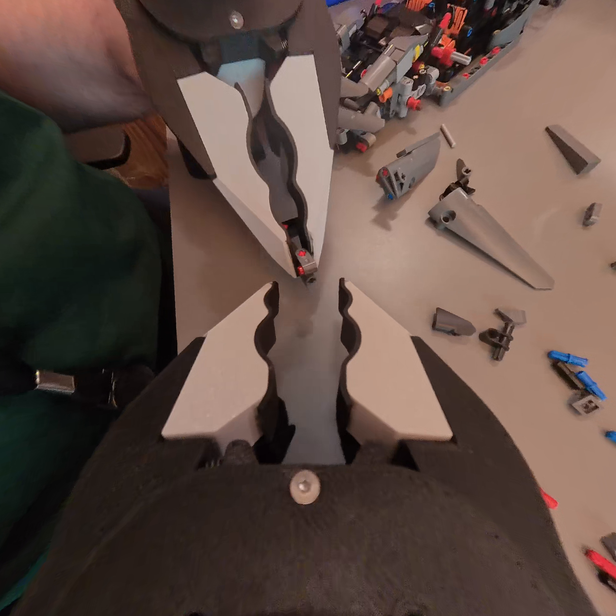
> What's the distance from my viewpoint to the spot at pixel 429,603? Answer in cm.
Around 3.7cm.
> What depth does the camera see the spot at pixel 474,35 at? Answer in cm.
22.1cm or so.
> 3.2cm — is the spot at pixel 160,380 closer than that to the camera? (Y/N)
N
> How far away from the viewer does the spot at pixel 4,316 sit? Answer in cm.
Close to 11.1cm.
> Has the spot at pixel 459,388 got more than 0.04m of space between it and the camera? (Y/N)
Y
